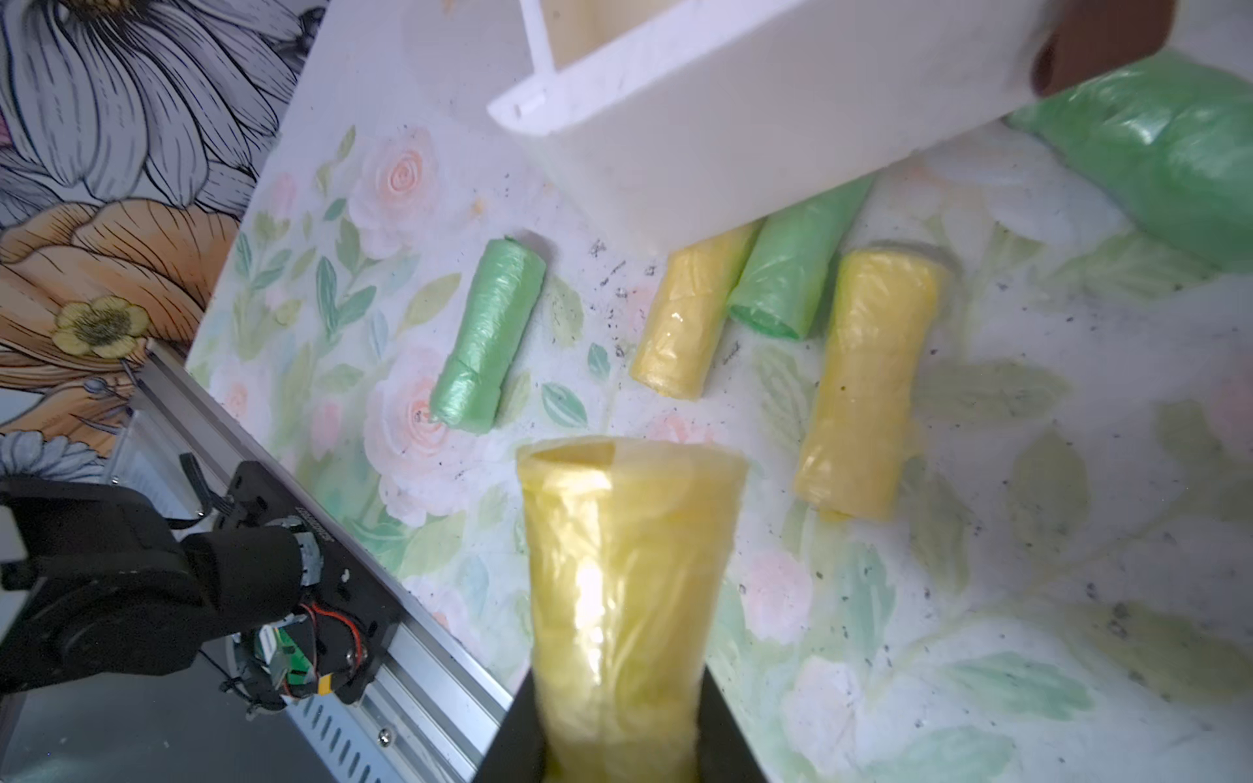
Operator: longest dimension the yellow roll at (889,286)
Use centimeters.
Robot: Maybe 10.0 cm.
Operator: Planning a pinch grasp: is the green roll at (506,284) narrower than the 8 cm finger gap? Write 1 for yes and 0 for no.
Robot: 1
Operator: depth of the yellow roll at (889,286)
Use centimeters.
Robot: I'd estimate 17.6 cm.
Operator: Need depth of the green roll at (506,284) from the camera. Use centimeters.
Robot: It's roughly 25.1 cm from the lens.
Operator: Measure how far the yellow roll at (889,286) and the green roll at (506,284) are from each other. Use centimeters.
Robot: Straight line: 18.9 cm.
